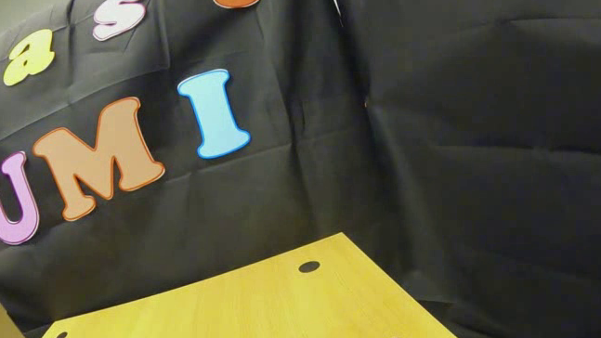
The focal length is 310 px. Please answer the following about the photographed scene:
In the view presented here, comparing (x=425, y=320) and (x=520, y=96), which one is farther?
(x=520, y=96)

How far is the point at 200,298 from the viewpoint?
0.68m

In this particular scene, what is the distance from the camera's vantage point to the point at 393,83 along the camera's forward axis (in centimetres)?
92.5

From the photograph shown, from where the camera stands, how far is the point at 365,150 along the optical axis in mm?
1080

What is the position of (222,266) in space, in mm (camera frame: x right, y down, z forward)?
(-248, 336, 891)

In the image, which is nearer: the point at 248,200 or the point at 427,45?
the point at 427,45

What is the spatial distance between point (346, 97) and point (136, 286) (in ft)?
3.28

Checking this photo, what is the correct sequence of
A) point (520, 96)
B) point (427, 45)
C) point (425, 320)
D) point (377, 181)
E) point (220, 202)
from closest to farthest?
point (425, 320)
point (520, 96)
point (427, 45)
point (220, 202)
point (377, 181)

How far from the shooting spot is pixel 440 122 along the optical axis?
79.6 cm

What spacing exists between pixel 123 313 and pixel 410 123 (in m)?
1.07

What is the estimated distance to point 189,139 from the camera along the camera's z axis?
88.7 centimetres

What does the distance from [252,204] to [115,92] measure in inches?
24.18

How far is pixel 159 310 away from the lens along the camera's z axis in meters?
0.65

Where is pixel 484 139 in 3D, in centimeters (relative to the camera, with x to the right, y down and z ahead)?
(45.5, -11.1, 67.7)

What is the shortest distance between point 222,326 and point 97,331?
429mm

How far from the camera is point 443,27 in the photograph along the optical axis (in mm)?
675

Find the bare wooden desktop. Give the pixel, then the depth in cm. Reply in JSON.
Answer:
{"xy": [305, 323], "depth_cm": 47.1}

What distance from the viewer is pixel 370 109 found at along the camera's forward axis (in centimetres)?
107.5
